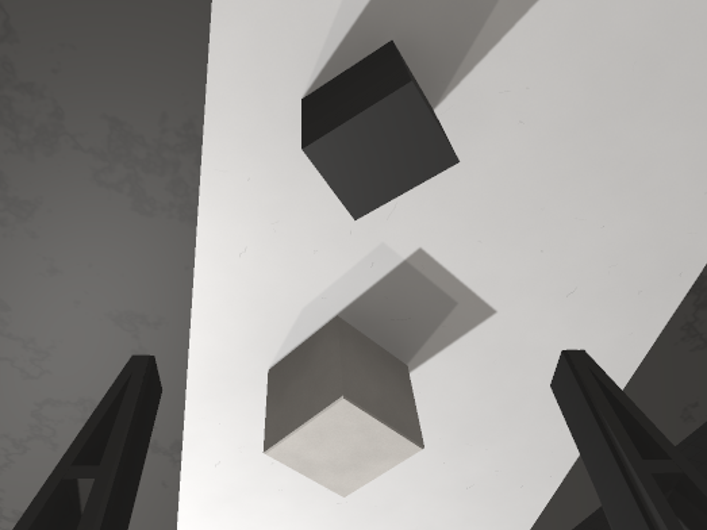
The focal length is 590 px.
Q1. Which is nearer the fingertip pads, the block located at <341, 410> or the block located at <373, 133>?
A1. the block located at <373, 133>

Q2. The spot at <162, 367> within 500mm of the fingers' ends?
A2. yes

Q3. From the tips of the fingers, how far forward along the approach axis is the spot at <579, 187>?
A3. 143mm

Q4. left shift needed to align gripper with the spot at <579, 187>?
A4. no

